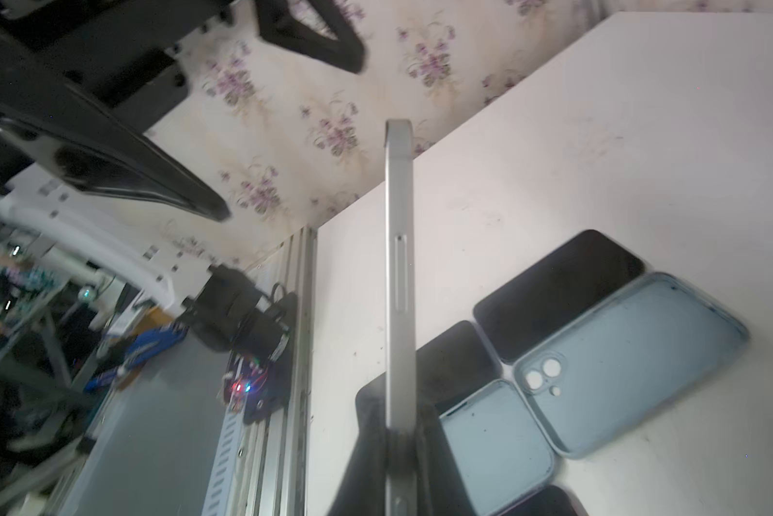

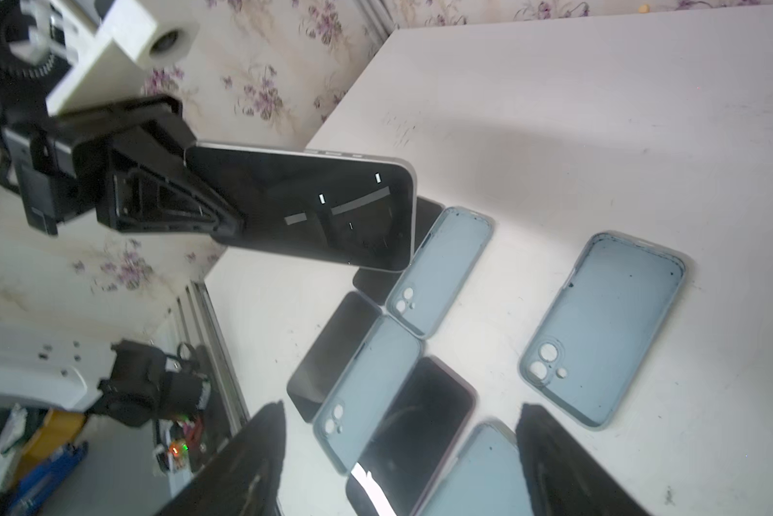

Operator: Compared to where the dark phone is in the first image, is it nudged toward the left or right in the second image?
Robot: left
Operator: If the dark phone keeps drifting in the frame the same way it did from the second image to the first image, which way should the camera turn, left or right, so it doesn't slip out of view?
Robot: right
